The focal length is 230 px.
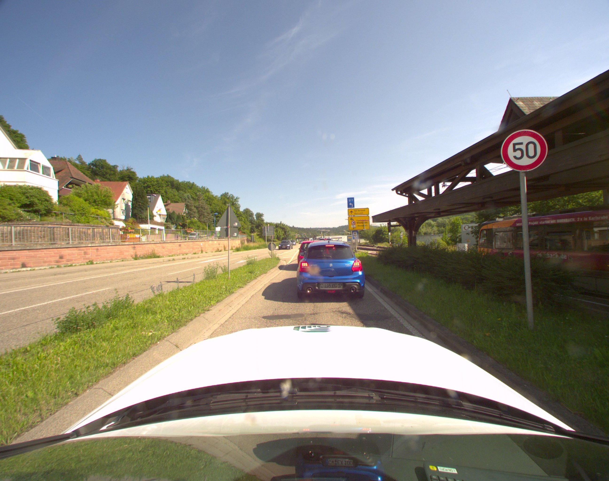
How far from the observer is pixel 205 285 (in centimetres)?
681

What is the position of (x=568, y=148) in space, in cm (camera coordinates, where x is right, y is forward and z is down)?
(363, 319, -125)

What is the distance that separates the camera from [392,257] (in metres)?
10.3

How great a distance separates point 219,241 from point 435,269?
27683mm

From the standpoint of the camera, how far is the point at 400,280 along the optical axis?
6.91 metres

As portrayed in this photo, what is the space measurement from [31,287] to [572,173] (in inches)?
614

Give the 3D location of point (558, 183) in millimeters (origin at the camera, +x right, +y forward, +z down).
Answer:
(5833, 5317, -1294)

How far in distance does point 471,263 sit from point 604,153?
292 centimetres

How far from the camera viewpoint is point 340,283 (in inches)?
218

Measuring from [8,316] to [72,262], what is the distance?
11.7m

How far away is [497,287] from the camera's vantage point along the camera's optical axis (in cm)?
492

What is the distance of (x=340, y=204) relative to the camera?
64.2 feet

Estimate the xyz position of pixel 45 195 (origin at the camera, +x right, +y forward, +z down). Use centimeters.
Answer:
(-2068, 1789, -340)

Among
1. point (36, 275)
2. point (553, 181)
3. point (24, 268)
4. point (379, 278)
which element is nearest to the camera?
point (553, 181)

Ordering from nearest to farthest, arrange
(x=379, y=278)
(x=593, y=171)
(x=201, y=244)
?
(x=593, y=171) < (x=379, y=278) < (x=201, y=244)

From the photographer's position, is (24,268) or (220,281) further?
(24,268)

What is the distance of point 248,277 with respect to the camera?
8148mm

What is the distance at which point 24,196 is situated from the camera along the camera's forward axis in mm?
16977

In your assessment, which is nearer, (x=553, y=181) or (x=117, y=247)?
(x=553, y=181)

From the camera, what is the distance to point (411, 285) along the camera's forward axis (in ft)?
20.2

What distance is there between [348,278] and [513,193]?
534cm

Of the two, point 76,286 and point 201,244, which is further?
point 201,244

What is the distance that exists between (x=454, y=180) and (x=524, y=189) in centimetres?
378
